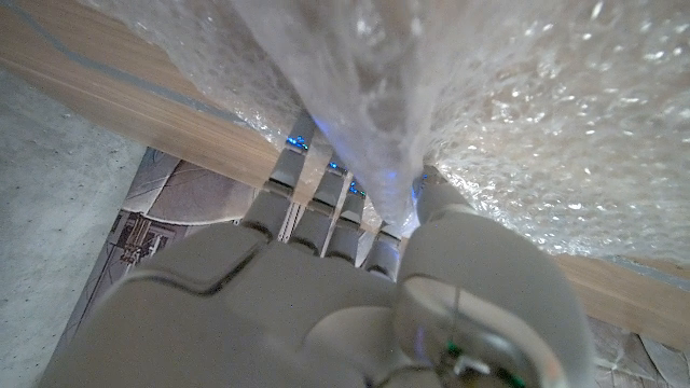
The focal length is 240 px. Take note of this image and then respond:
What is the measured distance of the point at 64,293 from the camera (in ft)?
1.335

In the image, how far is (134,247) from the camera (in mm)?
434

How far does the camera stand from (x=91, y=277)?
16.48 inches

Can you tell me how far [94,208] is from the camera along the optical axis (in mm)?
427
